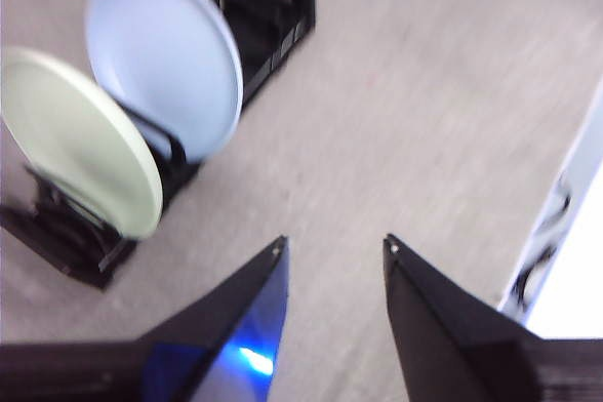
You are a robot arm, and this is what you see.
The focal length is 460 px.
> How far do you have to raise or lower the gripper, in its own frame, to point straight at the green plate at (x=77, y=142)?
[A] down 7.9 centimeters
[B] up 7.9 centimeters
A
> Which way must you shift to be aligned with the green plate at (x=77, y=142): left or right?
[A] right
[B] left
B
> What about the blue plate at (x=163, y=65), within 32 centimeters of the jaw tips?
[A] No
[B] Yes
A
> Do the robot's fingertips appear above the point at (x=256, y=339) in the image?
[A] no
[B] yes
B
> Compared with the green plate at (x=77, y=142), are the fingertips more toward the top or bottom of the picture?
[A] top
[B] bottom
B
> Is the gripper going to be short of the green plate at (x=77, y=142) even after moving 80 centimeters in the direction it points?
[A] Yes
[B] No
B
